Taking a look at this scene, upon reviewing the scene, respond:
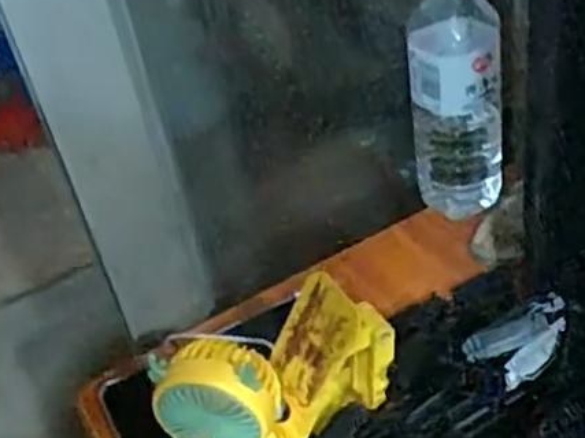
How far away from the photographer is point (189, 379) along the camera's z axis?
0.438m

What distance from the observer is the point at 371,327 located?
19.15 inches

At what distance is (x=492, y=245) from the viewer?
63.6 cm

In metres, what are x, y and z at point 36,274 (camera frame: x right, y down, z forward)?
(-0.540, 0.119, 1.807)

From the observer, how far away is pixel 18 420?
1.428 metres

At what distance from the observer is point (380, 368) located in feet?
1.620

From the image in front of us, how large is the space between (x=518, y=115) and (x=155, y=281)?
1.843ft

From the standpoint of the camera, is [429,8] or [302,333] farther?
[429,8]

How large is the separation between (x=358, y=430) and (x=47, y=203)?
1394 millimetres

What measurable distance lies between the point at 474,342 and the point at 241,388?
0.432 ft

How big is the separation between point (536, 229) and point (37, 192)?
1337mm

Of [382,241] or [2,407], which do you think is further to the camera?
[2,407]

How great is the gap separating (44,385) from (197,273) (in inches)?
21.75

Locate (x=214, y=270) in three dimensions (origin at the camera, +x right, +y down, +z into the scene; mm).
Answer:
(-99, 66, 1074)

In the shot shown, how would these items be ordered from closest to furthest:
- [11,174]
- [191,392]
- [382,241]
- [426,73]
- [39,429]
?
[191,392] → [426,73] → [382,241] → [39,429] → [11,174]

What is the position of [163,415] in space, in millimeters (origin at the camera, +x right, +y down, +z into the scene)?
(-70, 108, 456)

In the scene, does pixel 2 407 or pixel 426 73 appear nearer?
pixel 426 73

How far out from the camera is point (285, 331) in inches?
19.69

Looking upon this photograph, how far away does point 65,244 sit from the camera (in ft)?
5.857

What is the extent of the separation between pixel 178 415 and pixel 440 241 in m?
0.300

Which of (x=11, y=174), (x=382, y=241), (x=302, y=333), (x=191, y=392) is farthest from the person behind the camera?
(x=11, y=174)

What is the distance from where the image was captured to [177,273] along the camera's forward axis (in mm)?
1059

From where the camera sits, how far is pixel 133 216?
3.194 ft
